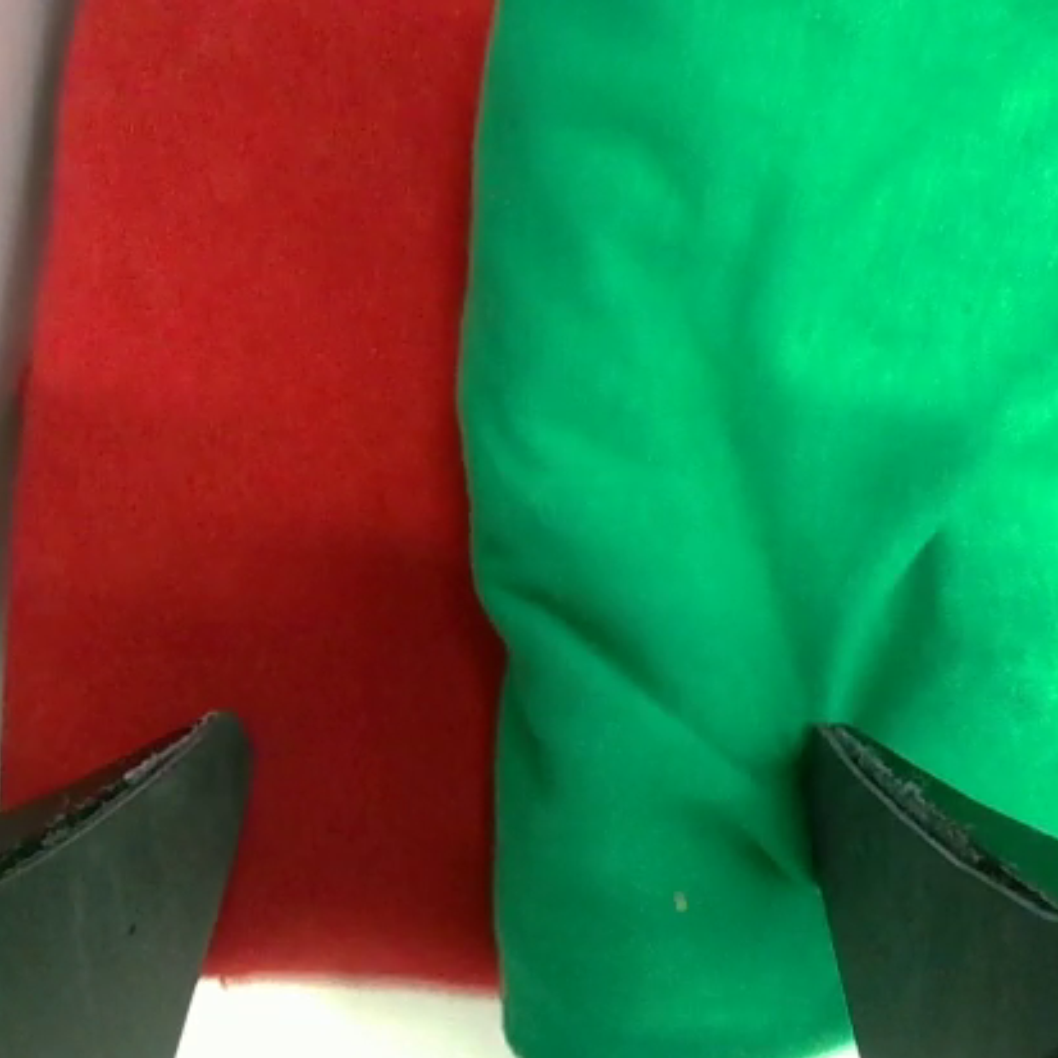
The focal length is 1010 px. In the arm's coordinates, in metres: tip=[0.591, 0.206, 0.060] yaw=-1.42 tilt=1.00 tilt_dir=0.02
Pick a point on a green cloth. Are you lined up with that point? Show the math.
Green cloth: at (928, 344)
Going straight down, the gripper lands at: (522, 740)
Offset right in the picture ≈ 0.060 m
Offset up in the picture ≈ 0.062 m
Picture right, in the arm's axes = (cos(yaw), sin(yaw)) = (cos(-1.42), sin(-1.42)) = (0.150, -0.989)
Picture up, in the arm's axes = (-sin(yaw), cos(yaw)) = (0.989, 0.150)
Move = offset right * picture right + offset up * picture up = 0.060 * (0.150, -0.989) + 0.062 * (0.989, 0.150) = (0.070, -0.050) m
Goal = tip + move = (0.591, 0.206) + (0.070, -0.050) = (0.661, 0.156) m
Length of the move = sqrt(0.070^2 + (-0.050)^2) = 0.086 m
Lined up (within 0.02 m)? 0.086 >= 0.02, so no
